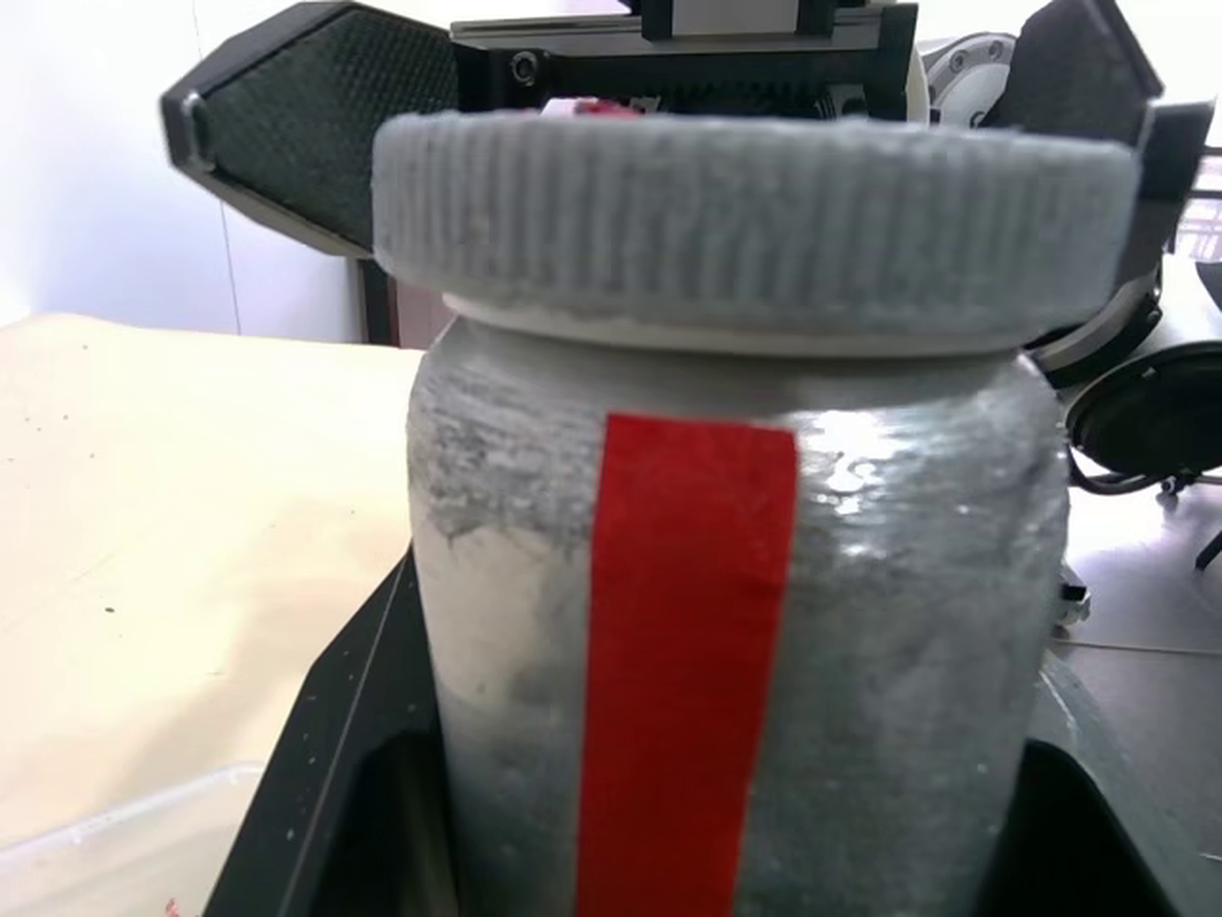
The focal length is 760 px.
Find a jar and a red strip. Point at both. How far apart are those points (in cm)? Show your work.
Jar: pixel (884, 277), depth ~ 5.6 cm
Red strip: pixel (694, 516), depth ~ 6.0 cm
Difference across the image ~ 2.3 cm
Depth difference = 6.0 - 5.6 = 0.4 cm
Distance = sqrt(difference across the image**2 + depth difference**2) = sqrt(2.3**2 + 0.4**2) = 2.3 cm
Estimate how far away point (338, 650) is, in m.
0.068
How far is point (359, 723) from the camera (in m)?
0.060
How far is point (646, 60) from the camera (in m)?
0.101
